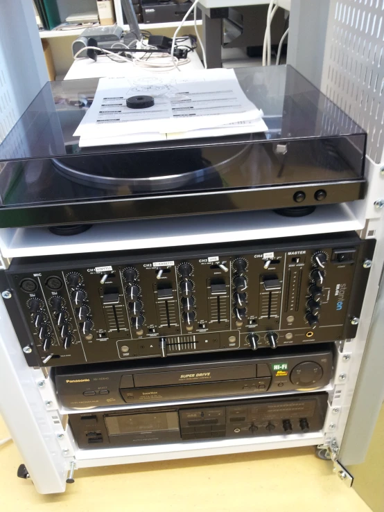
Operator: How far away does the stack of paper sit from the point where this was shot?
Robot: 89.8 cm
Operator: For this image, determine the depth of the vcr located at (x=194, y=378).
Robot: 96.6 cm
